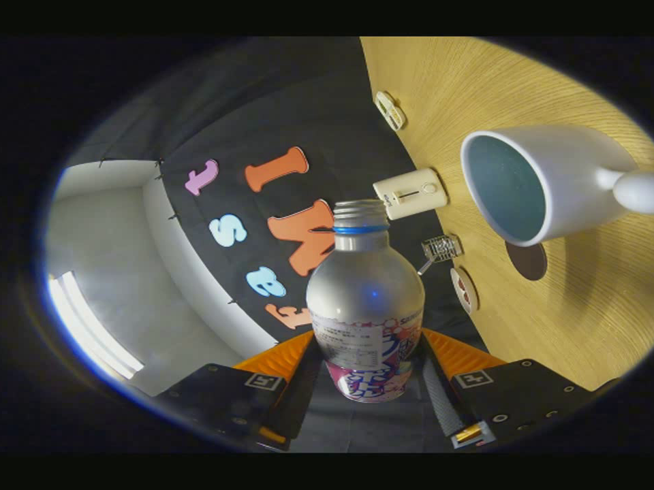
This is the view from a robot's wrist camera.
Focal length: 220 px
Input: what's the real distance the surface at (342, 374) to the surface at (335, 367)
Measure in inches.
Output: 0.3 inches
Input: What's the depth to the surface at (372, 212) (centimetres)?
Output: 10.0 centimetres
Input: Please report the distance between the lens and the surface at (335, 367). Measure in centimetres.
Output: 11.2 centimetres
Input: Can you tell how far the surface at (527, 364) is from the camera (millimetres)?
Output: 51 millimetres
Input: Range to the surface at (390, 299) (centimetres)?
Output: 9.1 centimetres
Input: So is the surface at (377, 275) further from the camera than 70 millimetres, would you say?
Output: yep
